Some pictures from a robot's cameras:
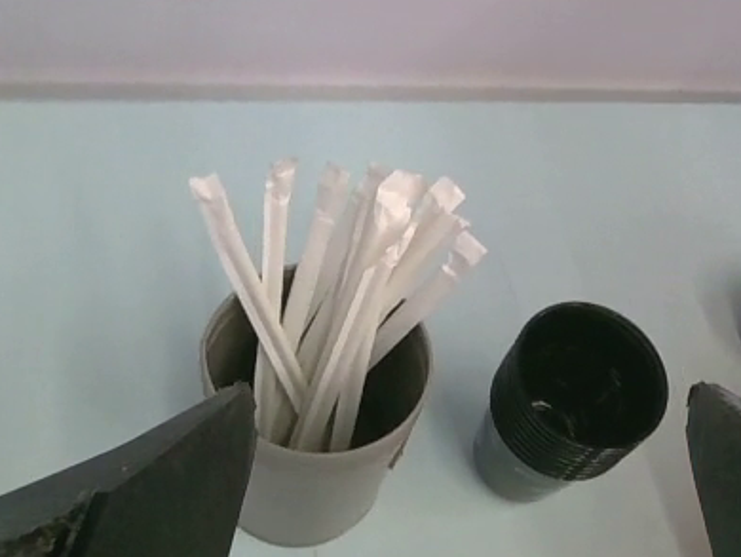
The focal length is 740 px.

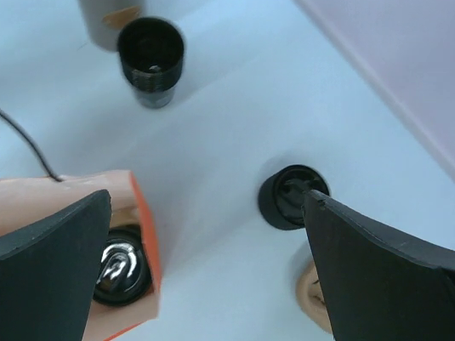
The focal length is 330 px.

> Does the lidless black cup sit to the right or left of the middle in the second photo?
left
